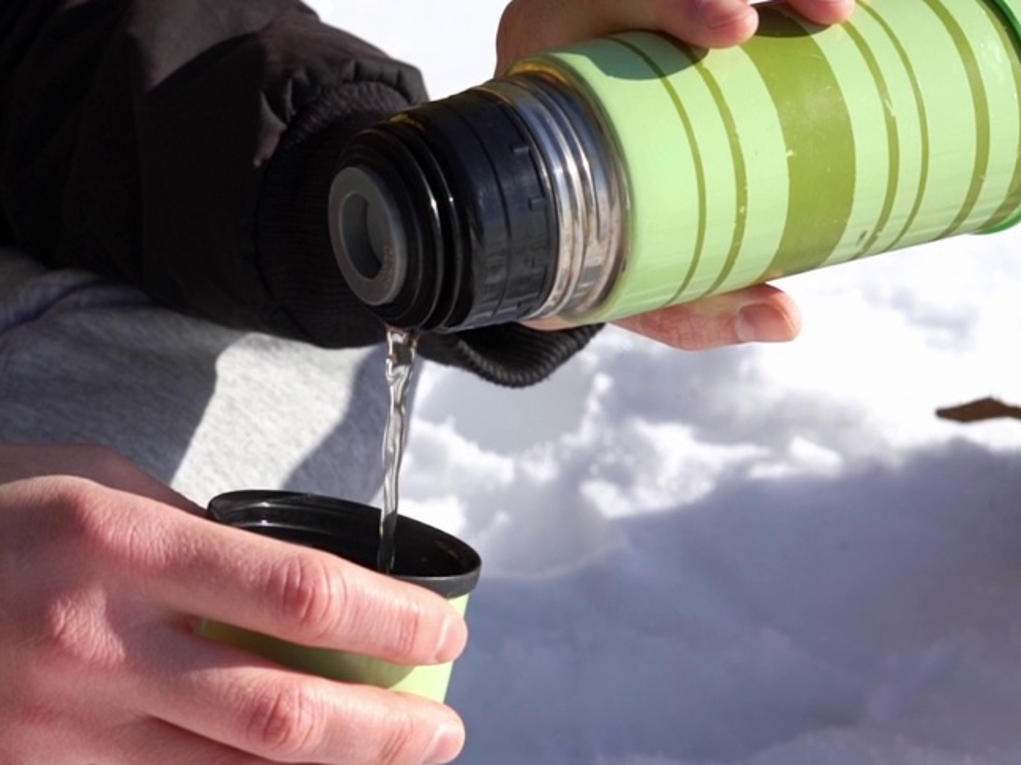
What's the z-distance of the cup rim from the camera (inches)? approximately 30.7 in
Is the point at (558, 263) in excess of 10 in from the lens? yes
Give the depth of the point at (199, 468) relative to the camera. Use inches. approximately 37.1 in
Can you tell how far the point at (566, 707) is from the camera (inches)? approximately 40.5 in
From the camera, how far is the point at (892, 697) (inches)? approximately 39.5 in
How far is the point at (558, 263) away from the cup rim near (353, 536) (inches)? approximately 3.6 in
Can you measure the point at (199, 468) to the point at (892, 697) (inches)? approximately 9.8 in
